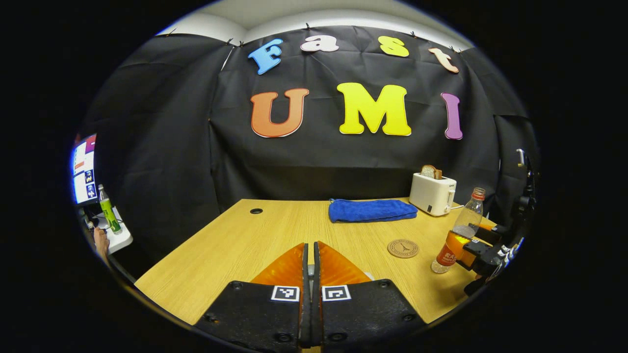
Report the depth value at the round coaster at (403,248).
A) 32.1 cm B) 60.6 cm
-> A) 32.1 cm
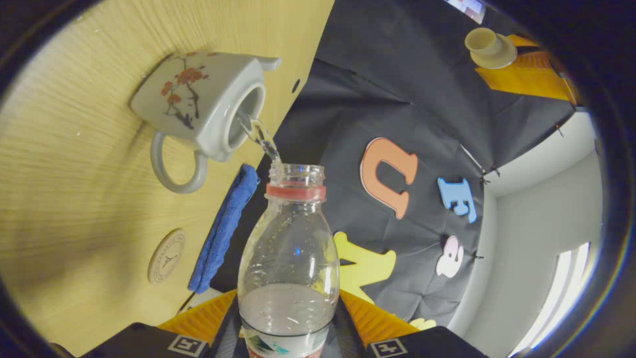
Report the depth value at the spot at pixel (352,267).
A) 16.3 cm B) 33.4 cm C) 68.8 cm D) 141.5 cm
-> C) 68.8 cm
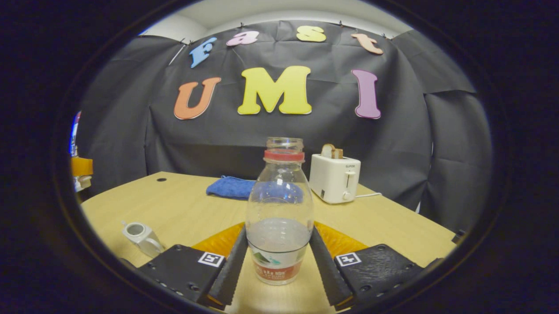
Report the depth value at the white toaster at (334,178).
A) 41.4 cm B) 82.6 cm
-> A) 41.4 cm
